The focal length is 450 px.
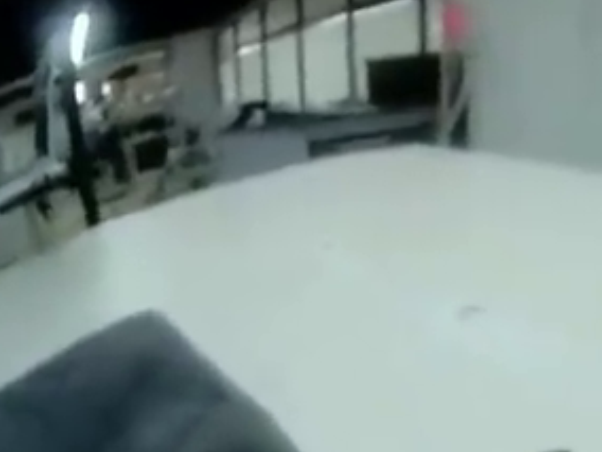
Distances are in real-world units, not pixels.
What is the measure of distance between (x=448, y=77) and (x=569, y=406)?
2840 millimetres

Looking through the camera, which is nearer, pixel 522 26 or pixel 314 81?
pixel 522 26

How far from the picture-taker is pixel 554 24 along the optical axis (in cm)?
210.1

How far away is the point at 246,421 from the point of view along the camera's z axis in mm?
204

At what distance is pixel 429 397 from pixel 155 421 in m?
0.151

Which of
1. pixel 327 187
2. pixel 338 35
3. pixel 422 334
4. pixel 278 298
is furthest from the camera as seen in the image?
pixel 338 35

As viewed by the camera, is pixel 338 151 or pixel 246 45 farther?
pixel 246 45

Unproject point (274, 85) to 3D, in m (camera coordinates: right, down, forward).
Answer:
(-0.416, -1.782, 5.568)

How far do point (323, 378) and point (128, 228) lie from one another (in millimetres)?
591

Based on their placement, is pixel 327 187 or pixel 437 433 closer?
pixel 437 433

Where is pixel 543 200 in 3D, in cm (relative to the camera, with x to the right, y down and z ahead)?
(32.4, -4.6, 55.2)

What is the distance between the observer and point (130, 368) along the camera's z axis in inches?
10.89

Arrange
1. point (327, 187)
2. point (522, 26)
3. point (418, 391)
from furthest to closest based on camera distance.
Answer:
point (522, 26) → point (327, 187) → point (418, 391)

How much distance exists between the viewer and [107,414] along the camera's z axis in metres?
0.236

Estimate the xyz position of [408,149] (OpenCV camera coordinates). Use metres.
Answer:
(0.258, -0.196, 1.101)

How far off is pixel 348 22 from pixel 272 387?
4.569 meters

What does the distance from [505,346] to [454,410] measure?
0.069m

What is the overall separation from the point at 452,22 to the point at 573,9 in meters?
0.859

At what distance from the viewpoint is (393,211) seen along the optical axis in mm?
559

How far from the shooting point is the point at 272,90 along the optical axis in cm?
562.6

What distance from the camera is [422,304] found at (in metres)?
0.314

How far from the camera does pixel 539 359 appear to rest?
0.225m

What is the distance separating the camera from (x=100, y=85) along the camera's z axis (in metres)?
5.093
